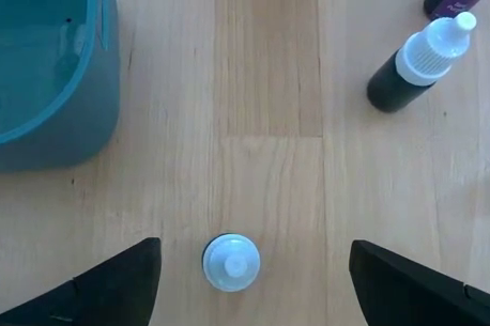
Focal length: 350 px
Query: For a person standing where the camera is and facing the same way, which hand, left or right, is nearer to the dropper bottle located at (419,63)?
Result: right
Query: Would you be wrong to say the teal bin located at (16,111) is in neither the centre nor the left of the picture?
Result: yes
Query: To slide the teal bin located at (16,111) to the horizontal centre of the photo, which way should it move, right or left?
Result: right
